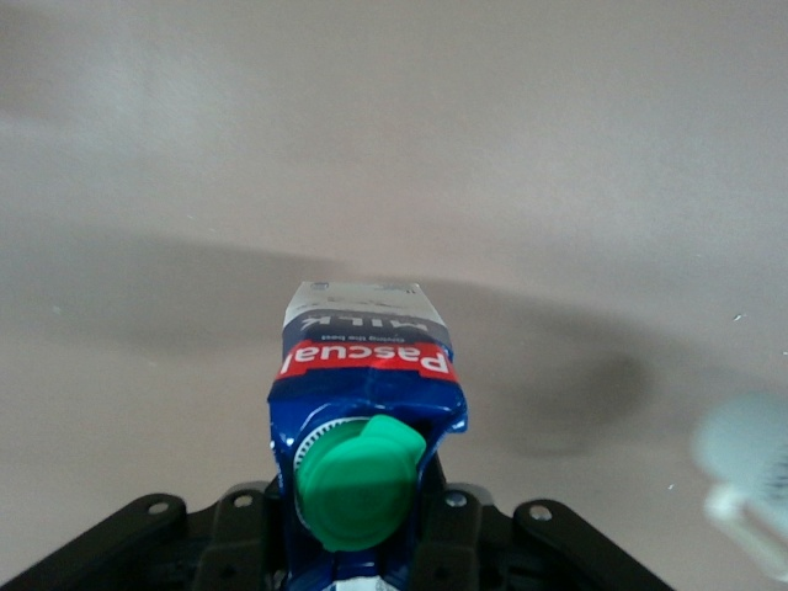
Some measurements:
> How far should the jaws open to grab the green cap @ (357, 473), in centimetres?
3.0 cm
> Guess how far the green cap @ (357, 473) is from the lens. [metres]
0.116 m
